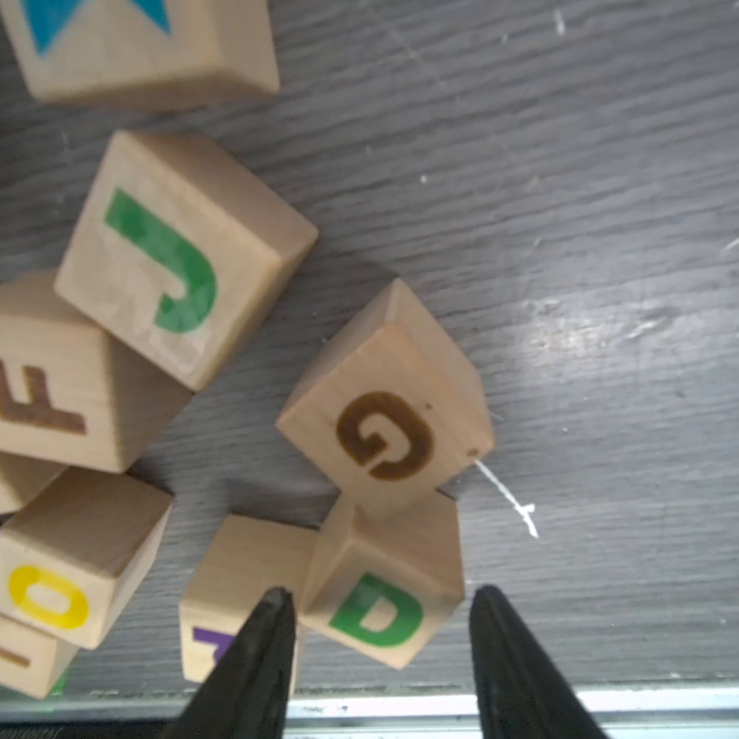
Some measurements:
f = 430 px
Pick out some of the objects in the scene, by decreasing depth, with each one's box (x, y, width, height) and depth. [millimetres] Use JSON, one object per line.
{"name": "wooden letter block", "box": [179, 515, 139, 167], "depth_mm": 112}
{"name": "wooden letter block", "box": [300, 492, 165, 177], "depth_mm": 91}
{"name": "wooden letter block", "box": [277, 280, 218, 237], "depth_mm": 74}
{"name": "wooden letter block", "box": [56, 132, 261, 259], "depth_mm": 66}

